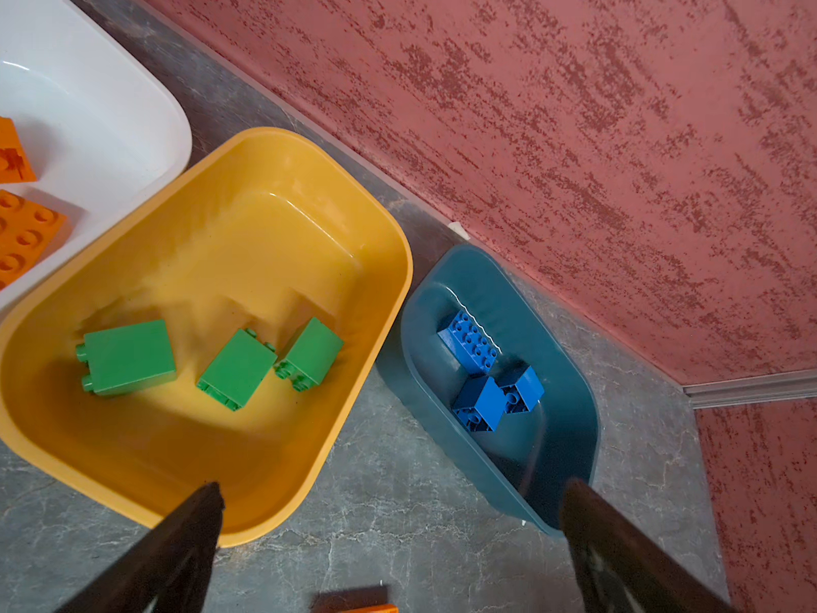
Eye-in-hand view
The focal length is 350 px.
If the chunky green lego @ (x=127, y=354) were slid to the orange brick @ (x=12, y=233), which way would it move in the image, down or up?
up
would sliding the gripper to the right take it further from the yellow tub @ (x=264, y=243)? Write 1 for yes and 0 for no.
1
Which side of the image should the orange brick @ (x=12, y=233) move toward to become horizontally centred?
right
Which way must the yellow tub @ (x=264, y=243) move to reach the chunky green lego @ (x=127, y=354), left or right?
left
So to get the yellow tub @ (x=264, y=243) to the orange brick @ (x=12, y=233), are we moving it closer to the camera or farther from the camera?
closer
